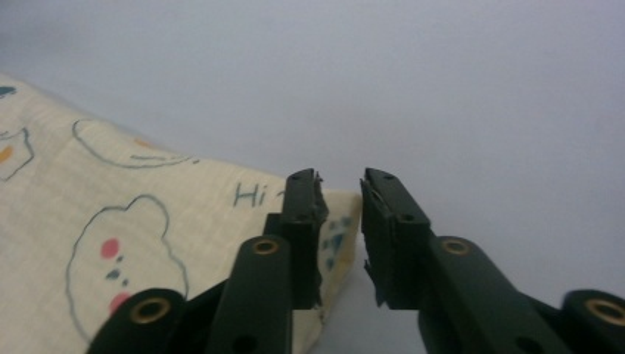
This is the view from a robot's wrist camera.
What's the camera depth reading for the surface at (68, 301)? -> Its depth is about 12.5 centimetres.
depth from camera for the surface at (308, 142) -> That's 16.9 centimetres.
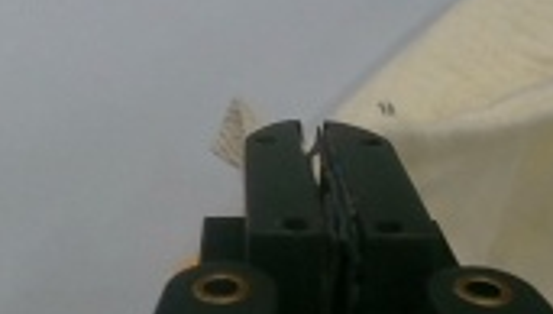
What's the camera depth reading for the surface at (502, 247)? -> Its depth is about 15.6 centimetres.
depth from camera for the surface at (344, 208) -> That's 9.3 centimetres.
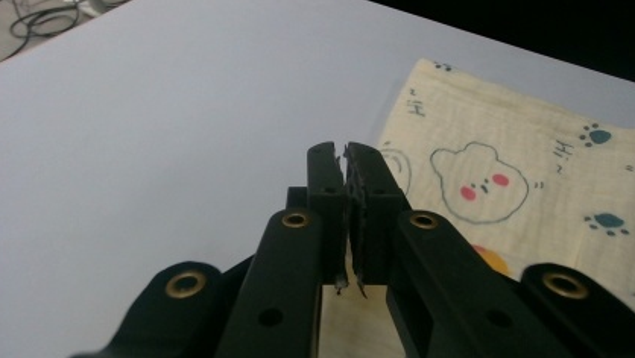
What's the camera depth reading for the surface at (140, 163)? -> Its depth is about 19.5 centimetres.
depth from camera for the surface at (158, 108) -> That's 22.3 centimetres.
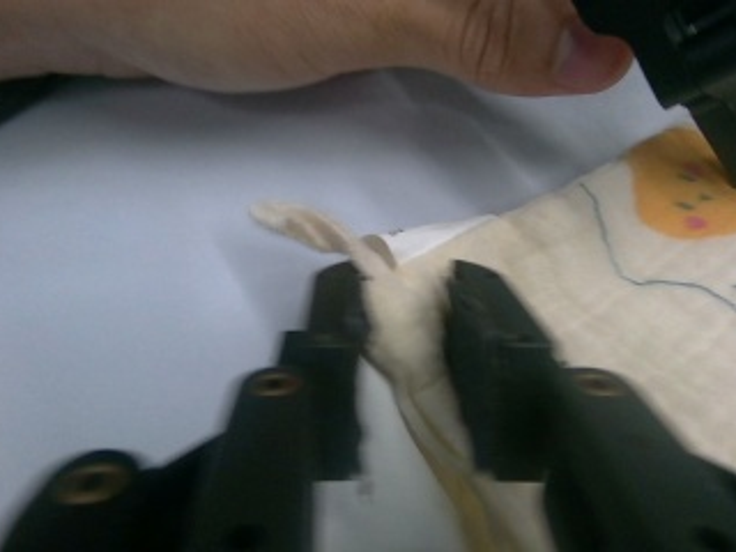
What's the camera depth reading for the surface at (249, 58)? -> Its depth is about 11.4 centimetres.
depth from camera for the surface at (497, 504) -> That's 7.7 centimetres.
